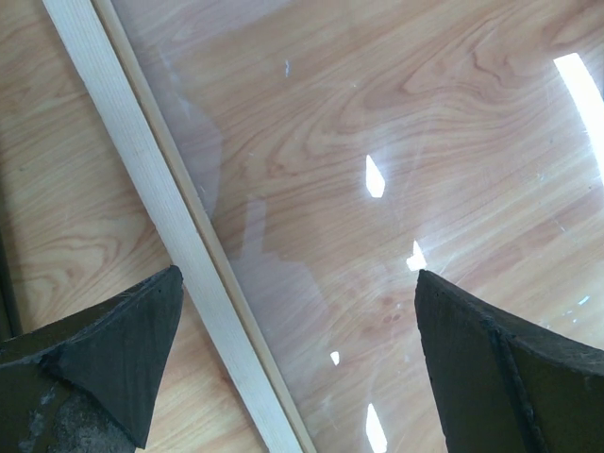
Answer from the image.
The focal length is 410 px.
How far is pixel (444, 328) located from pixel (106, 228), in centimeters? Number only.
15.3
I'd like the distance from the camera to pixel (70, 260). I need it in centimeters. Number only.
18.9
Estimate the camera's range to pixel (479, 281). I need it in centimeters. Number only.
22.9
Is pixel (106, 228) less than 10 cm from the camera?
no
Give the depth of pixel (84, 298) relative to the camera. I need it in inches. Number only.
7.6
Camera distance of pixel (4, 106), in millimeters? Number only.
171
